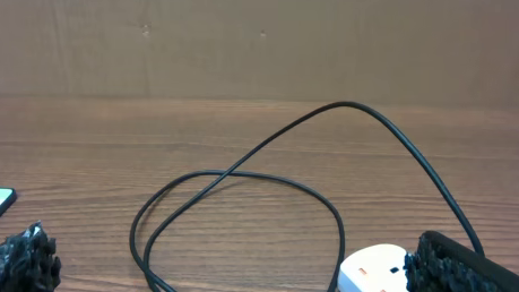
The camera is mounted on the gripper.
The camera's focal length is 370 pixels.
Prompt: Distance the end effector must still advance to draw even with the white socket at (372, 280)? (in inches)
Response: Along the tool axis, the white socket at (372, 280) sits beyond the tool tip by 5.0in.

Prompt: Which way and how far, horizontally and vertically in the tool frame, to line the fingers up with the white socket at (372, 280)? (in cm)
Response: The in-plane displacement from the gripper axis to the white socket at (372, 280) amounts to 10.0cm right and 15.7cm down.

